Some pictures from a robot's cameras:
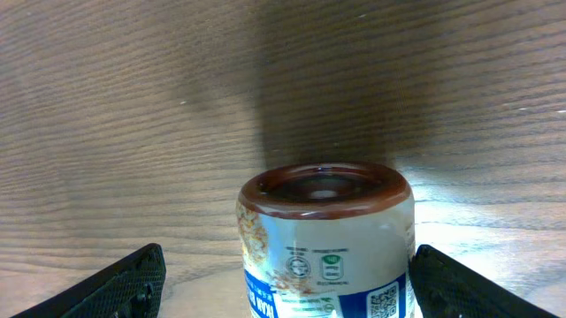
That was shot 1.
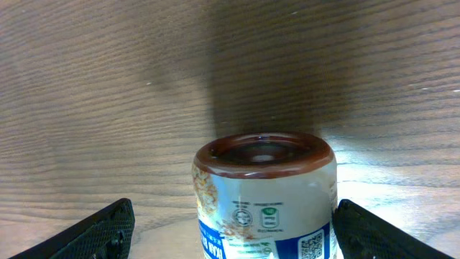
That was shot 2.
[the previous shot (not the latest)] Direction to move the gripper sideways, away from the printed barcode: left.
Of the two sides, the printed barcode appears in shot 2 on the right.
